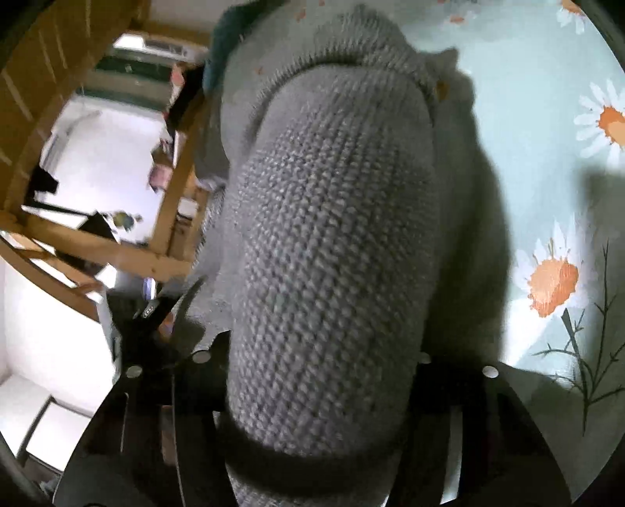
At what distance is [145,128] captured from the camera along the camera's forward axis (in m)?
1.581

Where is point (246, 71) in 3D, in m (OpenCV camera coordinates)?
(-0.151, -0.416, 0.423)

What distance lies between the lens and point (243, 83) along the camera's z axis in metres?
0.438

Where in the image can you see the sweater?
[332, 242]

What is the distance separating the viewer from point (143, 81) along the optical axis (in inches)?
46.75

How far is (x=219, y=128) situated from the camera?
0.574 metres

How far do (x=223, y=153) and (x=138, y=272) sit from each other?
1.725 feet

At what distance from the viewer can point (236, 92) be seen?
0.476m

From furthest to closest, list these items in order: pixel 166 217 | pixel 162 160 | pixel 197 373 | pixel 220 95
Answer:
pixel 162 160
pixel 166 217
pixel 220 95
pixel 197 373

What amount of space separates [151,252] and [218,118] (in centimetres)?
51.8

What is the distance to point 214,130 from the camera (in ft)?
1.951

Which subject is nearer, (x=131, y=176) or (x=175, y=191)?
(x=175, y=191)

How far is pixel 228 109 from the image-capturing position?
533 millimetres

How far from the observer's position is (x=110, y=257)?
638 millimetres

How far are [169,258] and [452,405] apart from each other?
903mm

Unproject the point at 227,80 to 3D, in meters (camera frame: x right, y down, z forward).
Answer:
(-0.248, -0.506, 0.541)

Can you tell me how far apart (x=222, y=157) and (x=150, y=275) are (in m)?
0.496

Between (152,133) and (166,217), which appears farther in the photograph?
(152,133)
